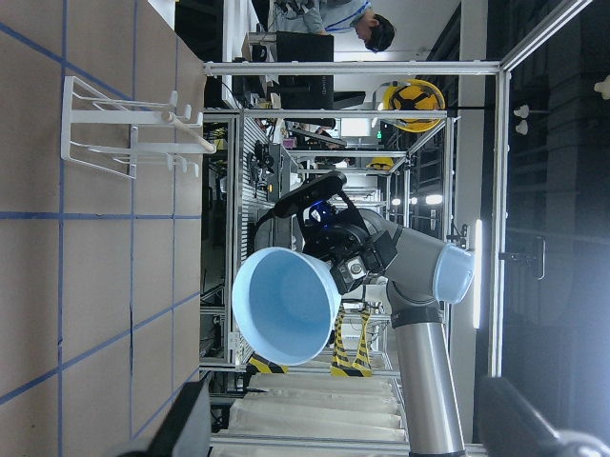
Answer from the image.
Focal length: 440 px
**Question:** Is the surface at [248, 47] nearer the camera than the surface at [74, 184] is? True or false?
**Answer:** false

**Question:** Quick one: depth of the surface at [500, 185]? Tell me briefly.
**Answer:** Roughly 131.4 cm.

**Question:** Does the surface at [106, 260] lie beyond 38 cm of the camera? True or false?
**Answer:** true

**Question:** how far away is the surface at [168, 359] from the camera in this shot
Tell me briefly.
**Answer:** Maybe 115.1 cm.

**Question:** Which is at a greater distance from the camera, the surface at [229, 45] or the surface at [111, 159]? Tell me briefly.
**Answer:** The surface at [229, 45] is more distant.

